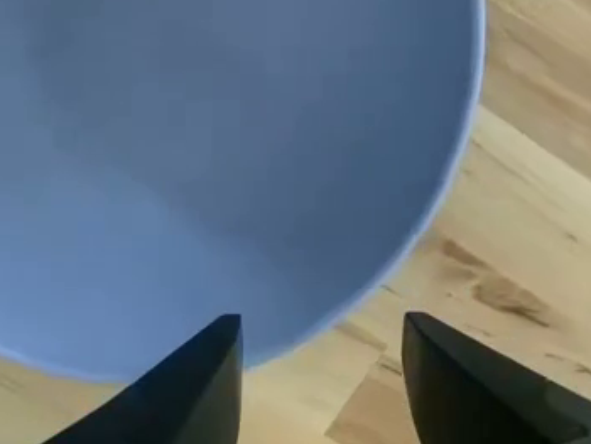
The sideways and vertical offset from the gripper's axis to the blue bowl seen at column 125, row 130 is 6.0 cm left and 2.8 cm up.
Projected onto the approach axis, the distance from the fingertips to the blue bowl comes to 8.3 cm.
